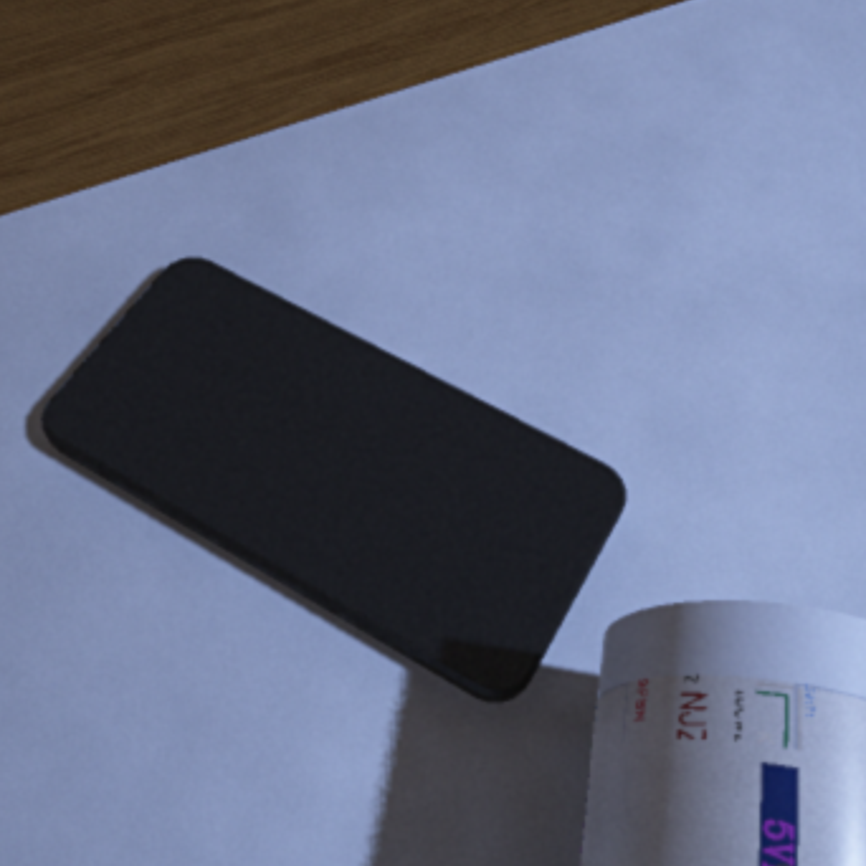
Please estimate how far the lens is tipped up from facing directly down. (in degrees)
29°
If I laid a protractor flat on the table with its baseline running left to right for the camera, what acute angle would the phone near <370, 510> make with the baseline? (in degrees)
30°
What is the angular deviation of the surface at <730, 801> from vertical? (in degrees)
63°
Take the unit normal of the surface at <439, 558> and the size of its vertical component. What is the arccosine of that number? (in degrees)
0°
